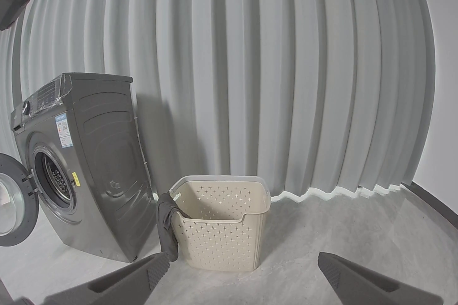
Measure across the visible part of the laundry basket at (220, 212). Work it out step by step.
Actual span: about 42.3 cm
Edges: (220, 176), (220, 271)
Span in the image = 271 - 176 = 95 px
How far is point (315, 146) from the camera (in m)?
1.000
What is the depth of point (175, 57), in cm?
73.0
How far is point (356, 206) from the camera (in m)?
1.011
